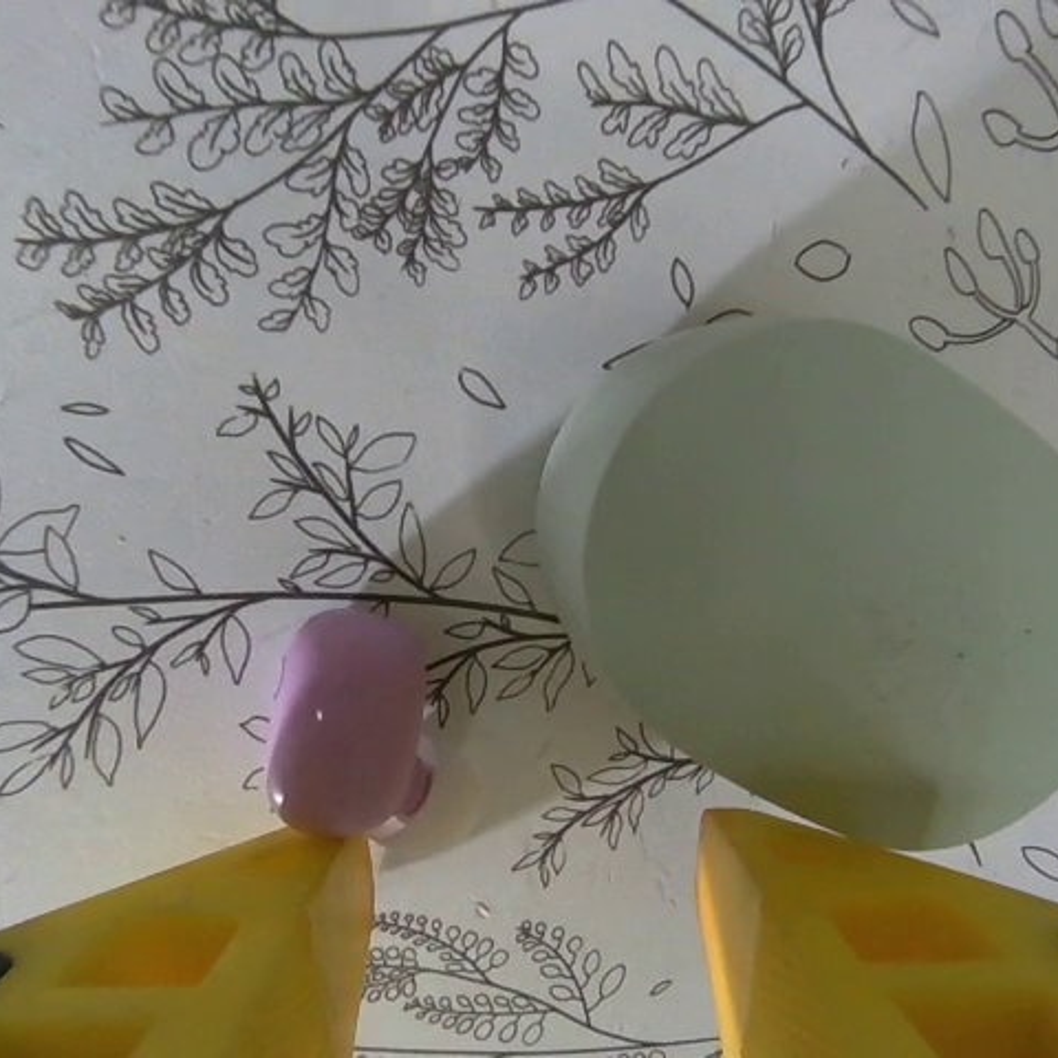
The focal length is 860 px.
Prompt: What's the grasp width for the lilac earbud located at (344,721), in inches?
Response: 0.6 in

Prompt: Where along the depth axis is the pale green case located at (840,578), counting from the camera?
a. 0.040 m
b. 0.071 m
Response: b

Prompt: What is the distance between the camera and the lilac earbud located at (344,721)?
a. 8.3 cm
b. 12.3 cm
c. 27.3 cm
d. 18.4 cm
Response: a

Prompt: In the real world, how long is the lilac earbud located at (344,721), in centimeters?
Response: 2.3 cm

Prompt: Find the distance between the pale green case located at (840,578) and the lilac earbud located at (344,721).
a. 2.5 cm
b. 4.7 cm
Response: b

